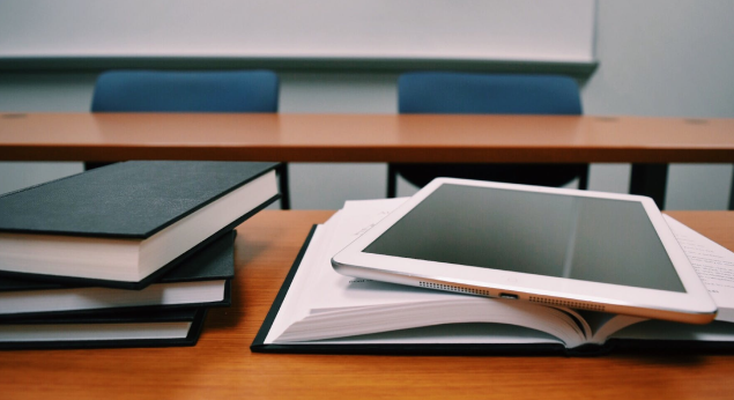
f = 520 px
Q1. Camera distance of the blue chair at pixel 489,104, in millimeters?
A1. 1096 millimetres

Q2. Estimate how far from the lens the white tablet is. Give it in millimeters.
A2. 268 millimetres

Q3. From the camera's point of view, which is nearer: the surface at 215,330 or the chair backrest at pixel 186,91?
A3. The surface at 215,330

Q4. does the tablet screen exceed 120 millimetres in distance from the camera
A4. Yes

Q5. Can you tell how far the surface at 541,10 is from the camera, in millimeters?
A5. 1450 millimetres

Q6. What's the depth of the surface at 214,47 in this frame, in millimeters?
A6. 1446 millimetres

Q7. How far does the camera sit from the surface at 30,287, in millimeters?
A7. 242 millimetres

